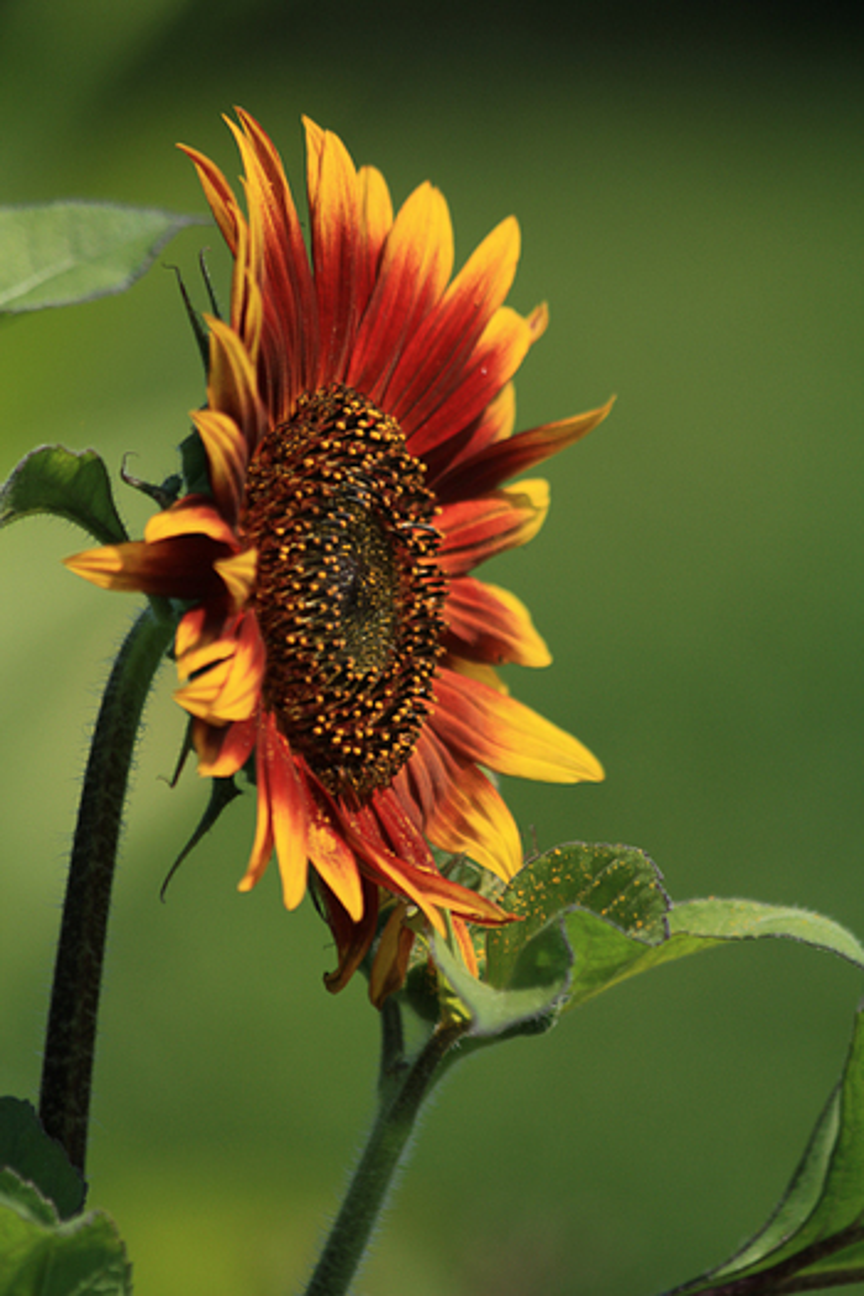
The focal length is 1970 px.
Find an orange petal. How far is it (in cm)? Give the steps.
Location: (280, 275)
Opposite edges: (253, 117), (287, 415)
Apparent size = sqrt((287 - 253)**2 + (415 - 117)**2) = 300 px
Physical size ~ 4.4 cm
Distance from the camera = focal length * physical size / apparent size = 1970 * 4.4 / 300 = 28.9 cm
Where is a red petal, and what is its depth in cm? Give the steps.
Location: (332, 245)
Opposite edges: (329, 132), (339, 381)
Apparent size = sqrt((339 - 329)**2 + (381 - 132)**2) = 249 px
Physical size ~ 3.8 cm
Distance from the camera = focal length * physical size / apparent size = 1970 * 3.8 / 249 = 30.1 cm
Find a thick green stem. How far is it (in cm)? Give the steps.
Location: (95, 889)
Opposite edges: (70, 1156), (149, 608)
Apparent size = sqrt((149 - 70)**2 + (1156 - 608)**2) = 554 px
Physical size ~ 7.6 cm
Distance from the camera = focal length * physical size / apparent size = 1970 * 7.6 / 554 = 27.0 cm
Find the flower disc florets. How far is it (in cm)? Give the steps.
Location: (346, 588)
Opposite edges: (332, 386), (361, 801)
Apparent size = sqrt((361 - 332)**2 + (801 - 386)**2) = 416 px
Physical size ~ 6.5 cm
Distance from the camera = focal length * physical size / apparent size = 1970 * 6.5 / 416 = 30.8 cm
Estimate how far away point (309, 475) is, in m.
0.30
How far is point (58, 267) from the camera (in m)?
0.26
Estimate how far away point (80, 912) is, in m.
0.27
